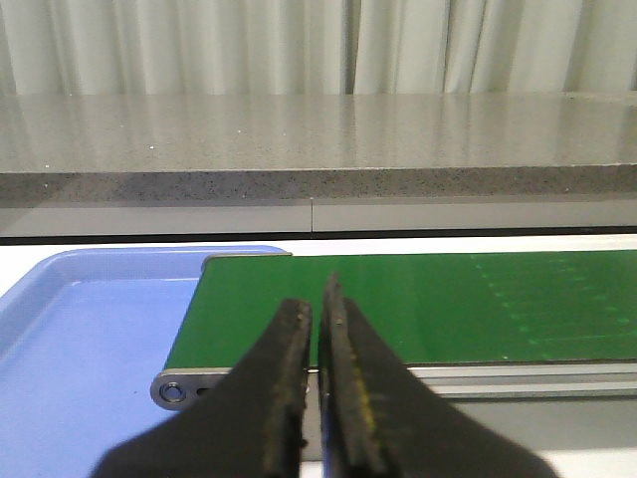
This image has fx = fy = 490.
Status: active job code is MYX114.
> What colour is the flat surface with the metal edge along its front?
It is green.
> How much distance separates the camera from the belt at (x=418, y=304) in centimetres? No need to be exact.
37cm
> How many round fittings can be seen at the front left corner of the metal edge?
There is one round fitting.
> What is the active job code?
The active job code is MYX114.
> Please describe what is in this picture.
A flat green belt-like surface with a metal front edge sits beside a blue tray-like area, with a grey ledge and a pale ridged backdrop behind and a blurry dark gripper in front.
